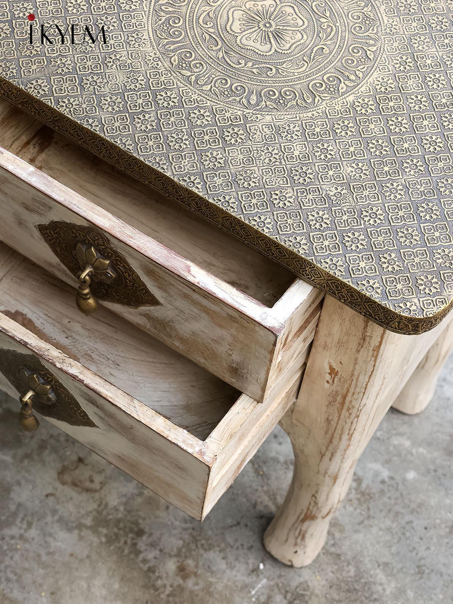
The object referred to as the brass drawer pull seen at x=95, y=266 is roughly 125 mm long.
The brass drop pendant handle seen at x=90, y=273 is roughly 32 mm across.
Relative to the camera, the brass drop pendant handle seen at x=90, y=273 sits at a depth of 978 mm.
